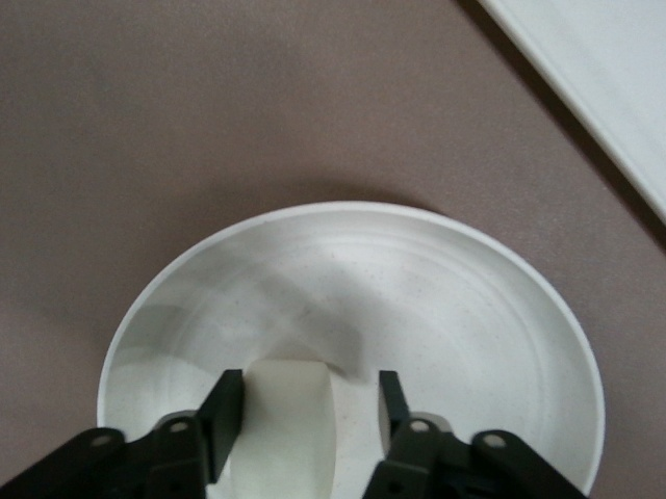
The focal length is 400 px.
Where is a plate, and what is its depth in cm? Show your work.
Location: (364, 288)
Opposite edges: (109, 350), (590, 350)
Size in the image = 590 − 109 = 481 px
True size ≈ 17.5 cm
Depth = focal length × true size / size in the image = 400 × 17.5 / 481 = 14.6 cm
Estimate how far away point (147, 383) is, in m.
0.164
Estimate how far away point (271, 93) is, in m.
0.146
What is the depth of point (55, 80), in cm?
14.6
